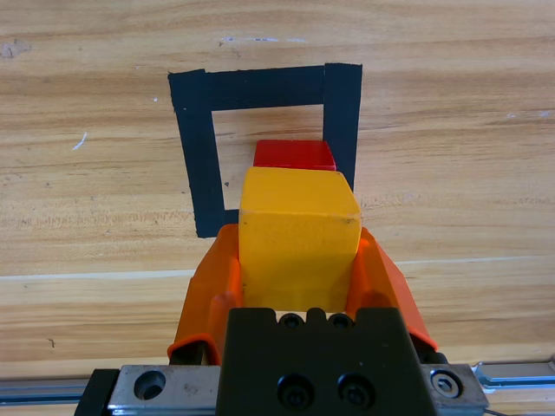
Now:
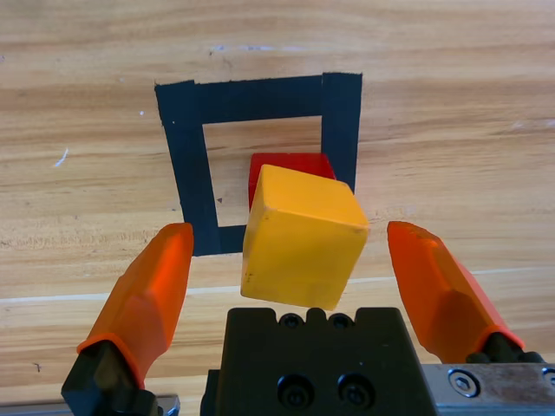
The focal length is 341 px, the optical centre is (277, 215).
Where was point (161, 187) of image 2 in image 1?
[172, 171]
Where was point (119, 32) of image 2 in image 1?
[136, 23]
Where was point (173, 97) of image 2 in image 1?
[185, 85]
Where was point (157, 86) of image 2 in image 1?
[170, 74]
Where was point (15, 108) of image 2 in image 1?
[39, 94]
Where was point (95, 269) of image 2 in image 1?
[108, 248]
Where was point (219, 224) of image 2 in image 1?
[226, 207]
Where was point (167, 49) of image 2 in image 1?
[180, 40]
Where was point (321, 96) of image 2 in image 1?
[323, 86]
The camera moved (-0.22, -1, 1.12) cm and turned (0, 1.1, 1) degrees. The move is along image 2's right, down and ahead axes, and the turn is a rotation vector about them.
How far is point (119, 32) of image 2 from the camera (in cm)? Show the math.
Same point in image 1: (136, 23)
Lens distortion: small
Corrected for the turn = (136, 23) rotated by (0, -1.1, -1) degrees = (125, 24)
Parallax in y = 24 − 32 = -8 px, too small to triangulate
Depth by eye ≈ 15.4 cm
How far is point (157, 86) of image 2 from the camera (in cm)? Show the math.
Same point in image 1: (170, 74)
Lens distortion: small
Corrected for the turn = (170, 74) rotated by (0, -1.1, -1) degrees = (160, 75)
Parallax in y = 75 − 86 = -11 px
Pixels from centre = 75 − 215 = -140 px
Depth = (focal length × move down − pixels from centre × move ahead) ÷ parallax = (341 × (-1) − (-140) × 1.12) ÷ (-11) = (-341 − (-156.8)) ÷ (-11) = -184.2 ÷ (-11) = 16.7 cm
